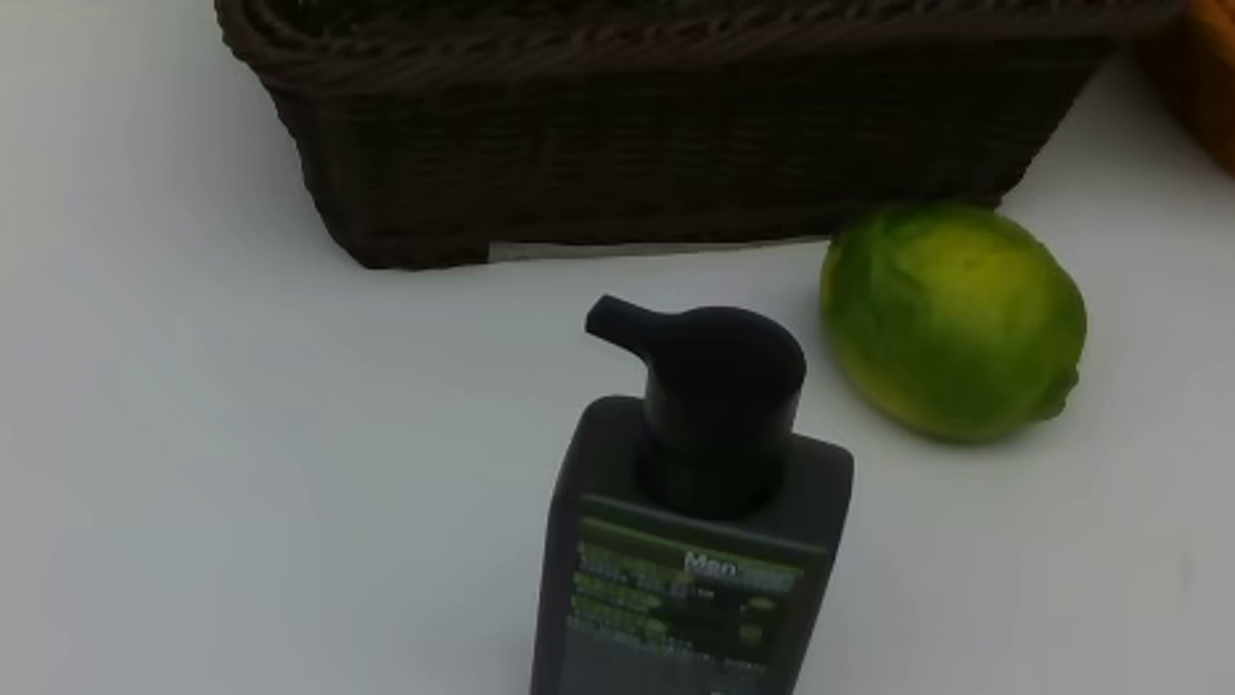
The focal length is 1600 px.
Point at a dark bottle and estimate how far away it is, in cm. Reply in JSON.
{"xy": [699, 519], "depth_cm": 34.7}
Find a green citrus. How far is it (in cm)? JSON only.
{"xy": [958, 321], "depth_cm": 46.0}
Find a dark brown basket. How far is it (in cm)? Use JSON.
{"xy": [535, 48], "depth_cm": 45.7}
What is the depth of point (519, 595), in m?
0.453
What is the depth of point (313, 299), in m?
0.530
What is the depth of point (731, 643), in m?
0.368
